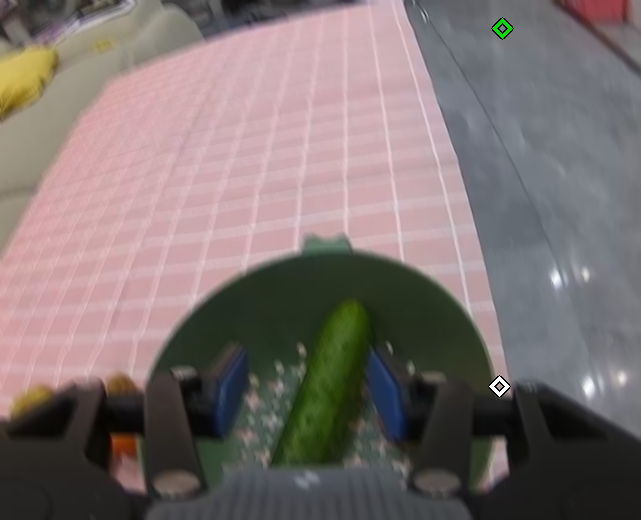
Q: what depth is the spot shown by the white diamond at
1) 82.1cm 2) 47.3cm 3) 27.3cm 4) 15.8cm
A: 3
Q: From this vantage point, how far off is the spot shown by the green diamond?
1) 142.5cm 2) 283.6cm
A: 1
